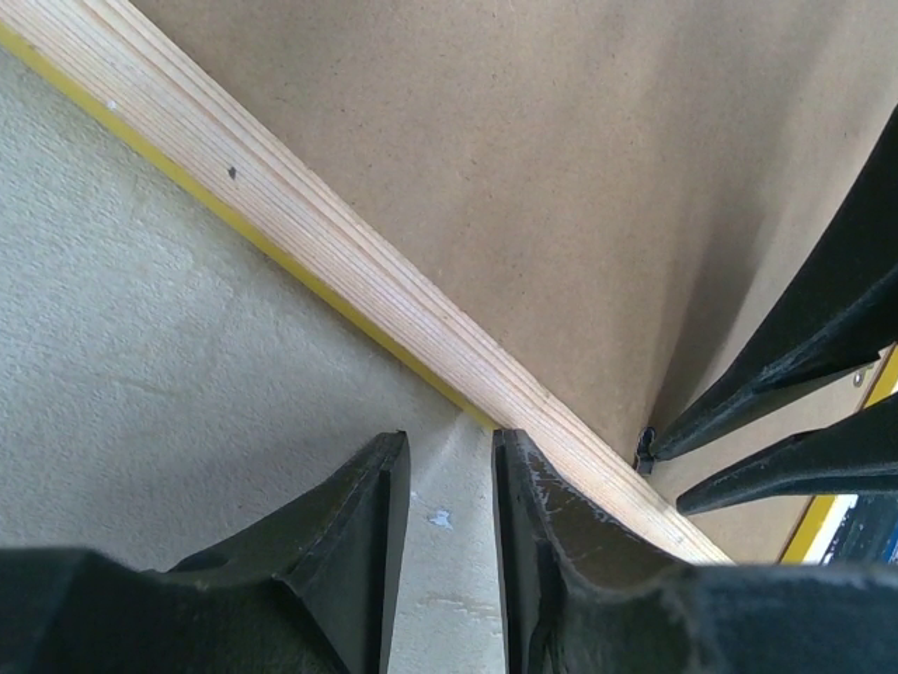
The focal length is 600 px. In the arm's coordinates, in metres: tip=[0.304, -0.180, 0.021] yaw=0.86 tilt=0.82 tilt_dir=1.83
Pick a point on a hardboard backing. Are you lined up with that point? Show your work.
Hardboard backing: pixel (597, 155)
Where the gripper would land if it went straight down: (430, 430)
Offset right in the picture ≈ 0.043 m
Offset up in the picture ≈ 0.071 m
Picture right, in the arm's axes = (cos(yaw), sin(yaw)) = (cos(0.86), sin(0.86)) = (0.652, 0.758)
Picture up, in the arm's axes = (-sin(yaw), cos(yaw)) = (-0.758, 0.652)
Move = offset right × picture right + offset up × picture up = 0.043 × (0.652, 0.758) + 0.071 × (-0.758, 0.652) = (-0.026, 0.079) m
New position = tip + move = (0.304, -0.180) + (-0.026, 0.079) = (0.278, -0.101) m
Length of the move = √((-0.026)² + 0.079²) = 0.083 m
Lined up (within 0.02 m)? 0.083 ≥ 0.02, so no
